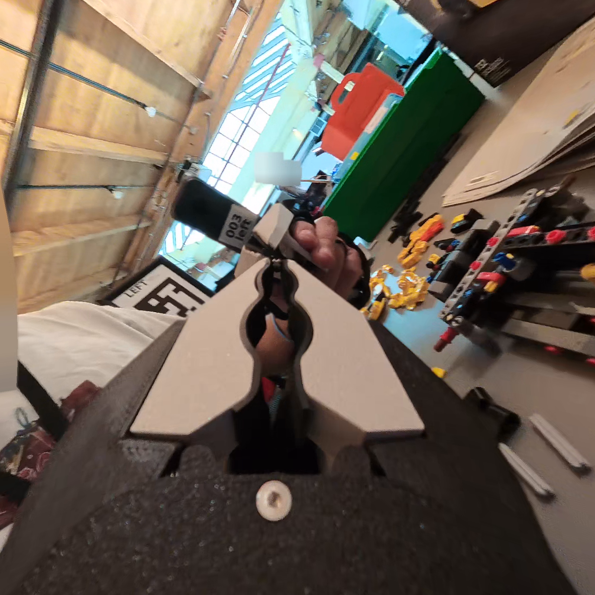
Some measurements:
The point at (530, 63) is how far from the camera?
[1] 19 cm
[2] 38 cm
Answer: 2
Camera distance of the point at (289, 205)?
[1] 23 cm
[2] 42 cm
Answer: 1
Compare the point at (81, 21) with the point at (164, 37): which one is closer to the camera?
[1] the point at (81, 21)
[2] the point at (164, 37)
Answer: 1
